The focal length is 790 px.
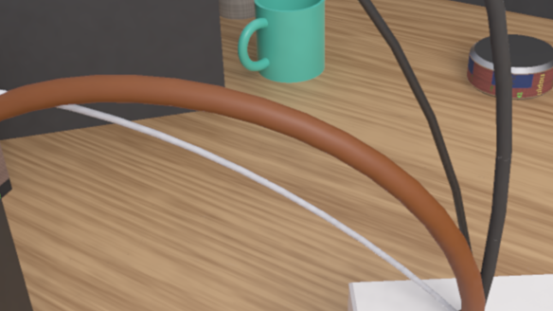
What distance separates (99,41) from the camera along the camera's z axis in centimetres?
72.2

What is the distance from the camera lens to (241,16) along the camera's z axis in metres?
0.972

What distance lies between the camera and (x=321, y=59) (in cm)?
83.6

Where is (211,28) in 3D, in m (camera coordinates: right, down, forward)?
(-0.061, -0.119, 0.742)

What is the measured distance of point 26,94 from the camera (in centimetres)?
33.6

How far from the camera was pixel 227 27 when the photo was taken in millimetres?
954

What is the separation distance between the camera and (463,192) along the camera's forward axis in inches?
25.79

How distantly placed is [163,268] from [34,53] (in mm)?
259

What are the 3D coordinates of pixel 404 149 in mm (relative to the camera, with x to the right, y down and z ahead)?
(115, -5, 714)

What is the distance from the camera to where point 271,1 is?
2.781 feet

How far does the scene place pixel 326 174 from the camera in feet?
2.242

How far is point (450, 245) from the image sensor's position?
0.351 metres

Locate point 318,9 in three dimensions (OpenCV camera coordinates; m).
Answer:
(0.042, -0.146, 0.801)
